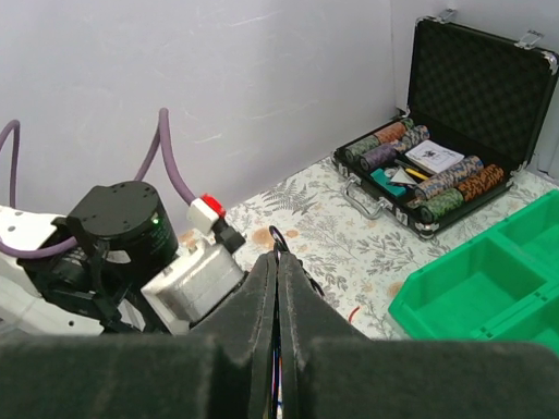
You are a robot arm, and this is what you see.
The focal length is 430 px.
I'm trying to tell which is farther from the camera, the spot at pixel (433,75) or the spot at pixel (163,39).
I'd go with the spot at pixel (433,75).
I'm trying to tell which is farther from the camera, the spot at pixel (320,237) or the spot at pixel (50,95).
I'd go with the spot at pixel (320,237).
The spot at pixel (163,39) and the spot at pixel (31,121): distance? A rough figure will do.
Somewhere around 25 cm.
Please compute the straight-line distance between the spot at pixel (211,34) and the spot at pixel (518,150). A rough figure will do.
I get 57 cm.
